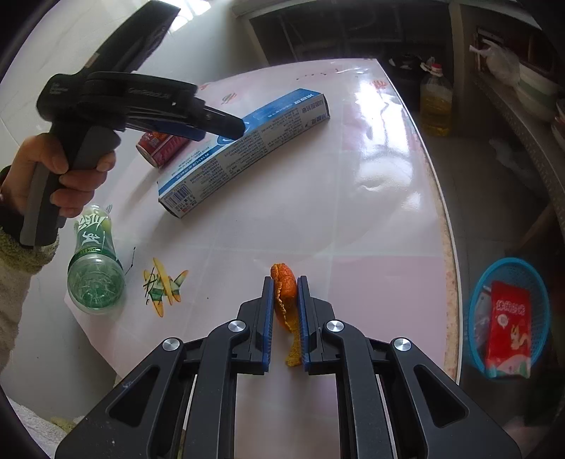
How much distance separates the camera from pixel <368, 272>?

The distance between the lens and pixel <368, 272> is 4.8 inches.

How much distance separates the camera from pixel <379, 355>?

The distance between the lens and pixel <379, 355> is 2.6 inches.

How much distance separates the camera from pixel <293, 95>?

The distance between the lens and pixel <293, 95> is 8.0 inches.

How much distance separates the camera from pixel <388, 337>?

The distance between the lens and pixel <388, 337> is 3.8 inches.

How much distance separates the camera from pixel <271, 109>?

The distance between the lens and pixel <271, 109> is 7.8 inches.

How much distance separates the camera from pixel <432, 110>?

The distance between the lens and pixel <432, 110> is 27.0 inches.

